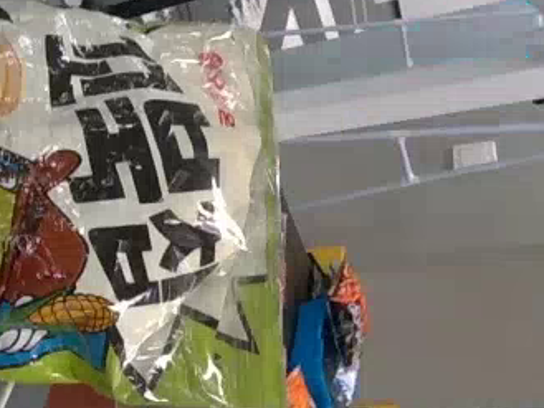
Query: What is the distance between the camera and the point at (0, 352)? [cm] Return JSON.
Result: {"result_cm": 18.9}
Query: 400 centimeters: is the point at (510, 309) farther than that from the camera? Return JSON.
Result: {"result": false}
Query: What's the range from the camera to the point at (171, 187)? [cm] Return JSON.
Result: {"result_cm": 21.5}
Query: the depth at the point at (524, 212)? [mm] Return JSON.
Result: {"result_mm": 1670}
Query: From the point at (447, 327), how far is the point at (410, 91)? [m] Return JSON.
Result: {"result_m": 1.701}
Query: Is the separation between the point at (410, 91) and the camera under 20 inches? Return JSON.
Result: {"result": true}
